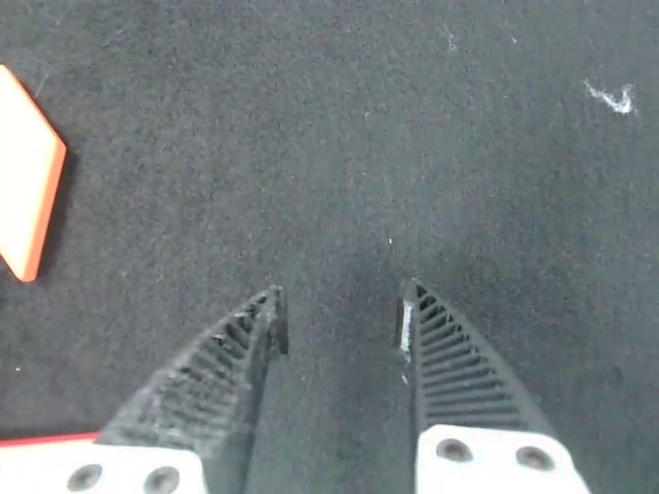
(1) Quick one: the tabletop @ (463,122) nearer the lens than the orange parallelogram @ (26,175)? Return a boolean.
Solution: False
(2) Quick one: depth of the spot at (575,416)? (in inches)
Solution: About 6.6 inches
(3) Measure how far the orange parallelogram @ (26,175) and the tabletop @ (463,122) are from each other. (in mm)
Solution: About 158 millimetres
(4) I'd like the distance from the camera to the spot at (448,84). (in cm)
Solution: About 18.5 centimetres
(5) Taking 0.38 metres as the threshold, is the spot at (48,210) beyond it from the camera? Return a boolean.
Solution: False
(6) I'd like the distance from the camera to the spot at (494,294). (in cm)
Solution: About 17.3 centimetres
